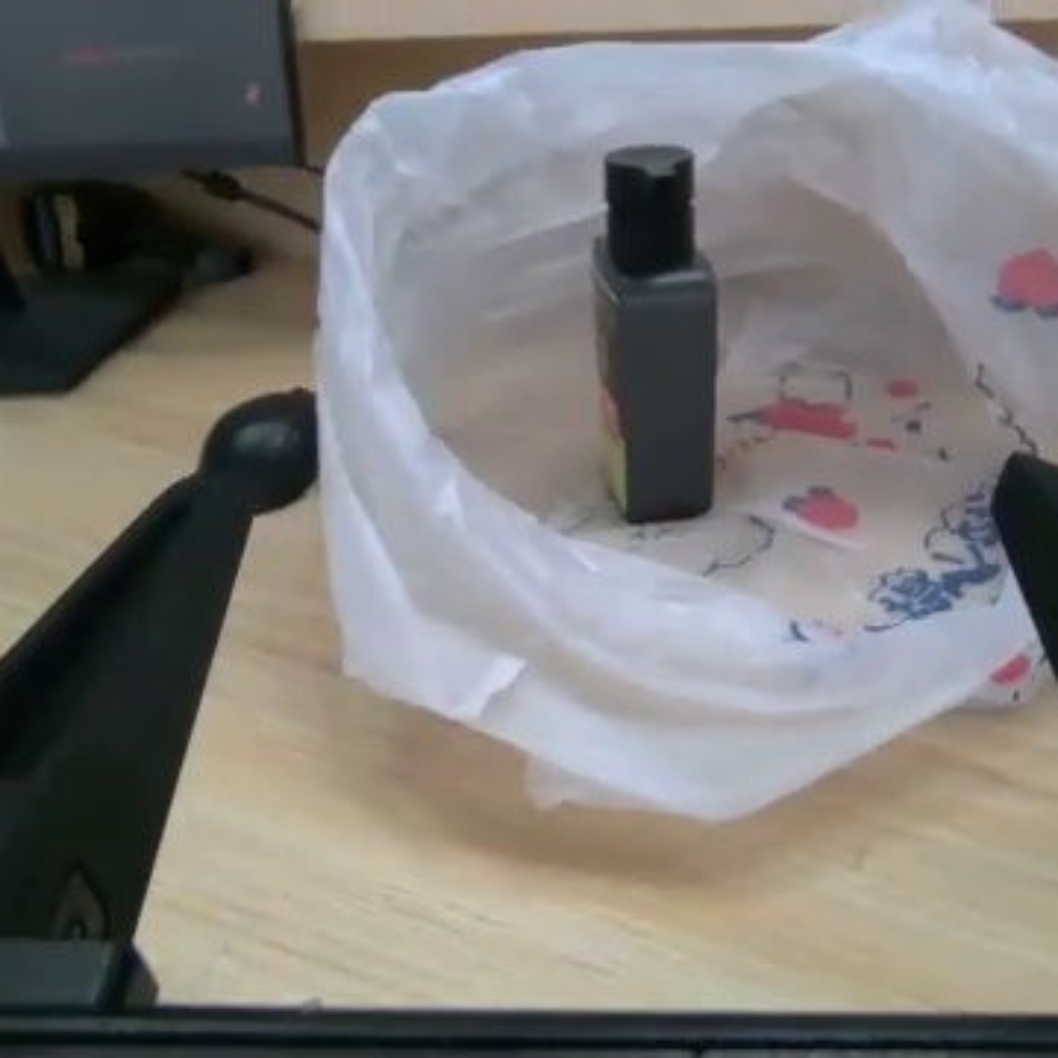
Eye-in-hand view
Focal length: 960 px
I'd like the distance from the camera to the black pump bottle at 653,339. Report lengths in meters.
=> About 0.346 meters.
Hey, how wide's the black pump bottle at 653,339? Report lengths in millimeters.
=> About 42 millimeters.
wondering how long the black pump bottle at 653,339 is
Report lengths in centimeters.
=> About 13.8 centimeters.
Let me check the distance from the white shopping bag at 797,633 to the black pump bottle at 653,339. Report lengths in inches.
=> About 4.6 inches.
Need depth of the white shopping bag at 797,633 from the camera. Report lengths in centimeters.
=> About 30.6 centimeters.
